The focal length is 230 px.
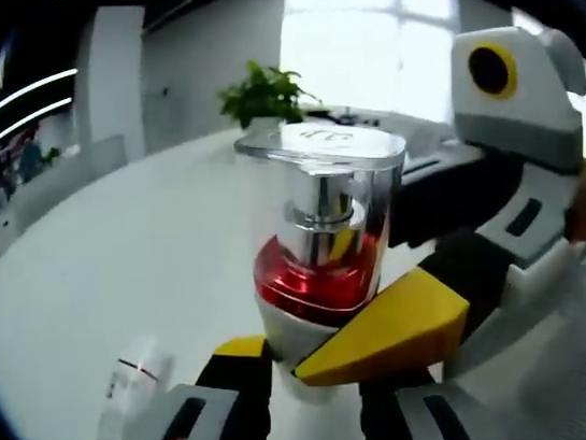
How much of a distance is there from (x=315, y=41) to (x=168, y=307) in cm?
231.3

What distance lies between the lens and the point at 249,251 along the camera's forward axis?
0.319 m

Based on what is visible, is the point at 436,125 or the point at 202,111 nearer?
the point at 436,125

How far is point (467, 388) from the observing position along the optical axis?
0.122 metres

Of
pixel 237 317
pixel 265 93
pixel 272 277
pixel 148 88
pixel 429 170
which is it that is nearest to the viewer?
pixel 272 277

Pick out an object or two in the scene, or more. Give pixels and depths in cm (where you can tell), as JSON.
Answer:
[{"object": "pump bottle", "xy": [318, 284], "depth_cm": 6.6}, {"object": "tube", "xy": [125, 386]}, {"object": "white table", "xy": [101, 263]}]

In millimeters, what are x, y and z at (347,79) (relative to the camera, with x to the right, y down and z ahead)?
(481, -1304, 1767)

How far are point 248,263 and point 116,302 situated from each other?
196 mm

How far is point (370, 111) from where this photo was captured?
184.0 centimetres

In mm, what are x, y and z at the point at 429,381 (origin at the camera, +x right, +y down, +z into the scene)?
(49, 57, 55)

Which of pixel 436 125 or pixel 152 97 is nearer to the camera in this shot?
pixel 436 125

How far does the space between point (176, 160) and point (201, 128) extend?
198.3cm

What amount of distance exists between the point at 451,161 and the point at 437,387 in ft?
0.336

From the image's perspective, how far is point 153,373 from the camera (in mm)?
149

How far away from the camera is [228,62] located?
1970 millimetres

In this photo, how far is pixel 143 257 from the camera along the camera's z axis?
29.8 cm

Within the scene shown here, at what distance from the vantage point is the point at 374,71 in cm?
165.1

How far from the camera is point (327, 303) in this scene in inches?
2.60
